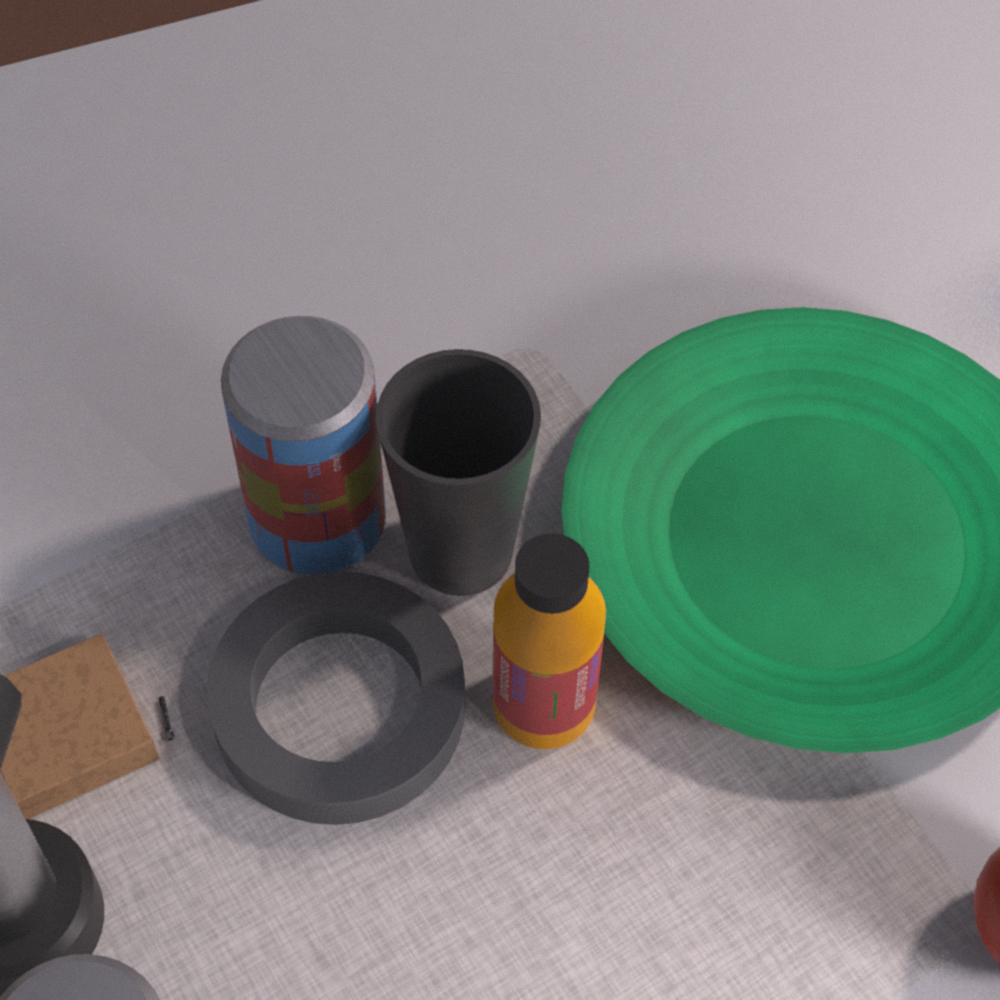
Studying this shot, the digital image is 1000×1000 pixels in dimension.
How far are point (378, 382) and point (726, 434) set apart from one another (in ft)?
0.580

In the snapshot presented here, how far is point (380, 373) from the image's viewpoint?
96.2 cm

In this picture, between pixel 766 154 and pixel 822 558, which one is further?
pixel 766 154

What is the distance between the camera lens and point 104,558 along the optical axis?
35.52 inches

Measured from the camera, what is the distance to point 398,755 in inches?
32.39

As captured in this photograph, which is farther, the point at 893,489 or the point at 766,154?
the point at 766,154

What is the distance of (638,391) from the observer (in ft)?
3.055

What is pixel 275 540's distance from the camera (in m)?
0.874

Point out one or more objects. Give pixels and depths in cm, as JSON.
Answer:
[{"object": "box", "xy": [73, 728], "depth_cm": 83.2}]

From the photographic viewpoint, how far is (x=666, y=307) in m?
0.986

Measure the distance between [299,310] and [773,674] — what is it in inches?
12.32

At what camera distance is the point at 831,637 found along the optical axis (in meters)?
0.878

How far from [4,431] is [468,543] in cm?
25.8

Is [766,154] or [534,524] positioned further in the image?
[766,154]

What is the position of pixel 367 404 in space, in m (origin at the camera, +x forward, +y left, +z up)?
(0.810, 0.057, 0.041)

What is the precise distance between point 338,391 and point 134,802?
0.204 metres

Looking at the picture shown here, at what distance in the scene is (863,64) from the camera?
108.0cm

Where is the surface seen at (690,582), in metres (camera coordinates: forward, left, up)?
(0.893, -0.090, -0.039)
